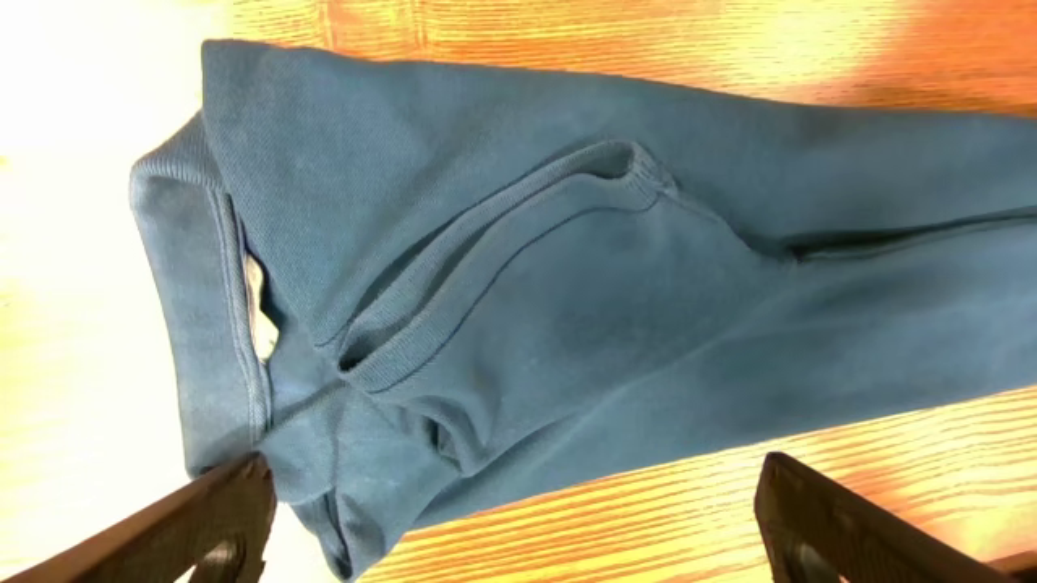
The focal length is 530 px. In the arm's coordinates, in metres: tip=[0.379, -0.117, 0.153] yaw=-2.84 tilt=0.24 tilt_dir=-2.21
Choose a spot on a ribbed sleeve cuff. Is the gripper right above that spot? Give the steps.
Ribbed sleeve cuff: at (632, 169)
Spot straight below the gripper: (455, 273)
Error right in the image ≈ 0.079 m
Error up in the image ≈ 0.041 m
Image right, in the arm's axes = (cos(yaw), sin(yaw)) = (cos(-2.84), sin(-2.84)) = (-0.955, -0.297)
Image up, in the arm's axes = (-sin(yaw), cos(yaw)) = (0.297, -0.955)
Move = error right × image right + error up × image up = 0.079 × (-0.955, -0.297) + 0.041 × (0.297, -0.955) = (-0.063, -0.063) m
New position = tip + move = (0.379, -0.117) + (-0.063, -0.063) = (0.316, -0.180) m
Distance to move = √((-0.063)² + (-0.063)²) = 0.089 m
Lined up (within 0.02 m)? 0.089 ≥ 0.02, so no
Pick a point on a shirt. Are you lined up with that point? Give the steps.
Shirt: at (567, 276)
Spot straight below the gripper: (455, 273)
Error right in the image ≈ 0.053 m
Error up in the image ≈ -0.008 m
Image right, in the arm's axes = (cos(yaw), sin(yaw)) = (cos(-2.84), sin(-2.84)) = (-0.955, -0.297)
Image up, in the arm's axes = (-sin(yaw), cos(yaw)) = (0.297, -0.955)
Move = error right × image right + error up × image up = 0.053 × (-0.955, -0.297) + (-0.008) × (0.297, -0.955) = (-0.053, -0.008) m
New position = tip + move = (0.379, -0.117) + (-0.053, -0.008) = (0.326, -0.125) m
Distance to move = √((-0.053)² + (-0.008)²) = 0.054 m
Lined up (within 0.02 m)? 0.054 ≥ 0.02, so no
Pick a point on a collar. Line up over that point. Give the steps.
Collar: at (213, 308)
Spot straight below the gripper: (455, 273)
Error right in the image ≈ -0.103 m
Error up in the image ≈ -0.016 m
Image right, in the arm's axes = (cos(yaw), sin(yaw)) = (cos(-2.84), sin(-2.84)) = (-0.955, -0.297)
Image up, in the arm's axes = (-sin(yaw), cos(yaw)) = (0.297, -0.955)
Move = error right × image right + error up × image up = -0.103 × (-0.955, -0.297) + (-0.016) × (0.297, -0.955) = (0.094, 0.046) m
New position = tip + move = (0.379, -0.117) + (0.094, 0.046) = (0.473, -0.071) m
Distance to move = √(0.094² + 0.046²) = 0.105 m
Lined up to begin with (within 0.02 m)? 0.105 ≥ 0.02, so no
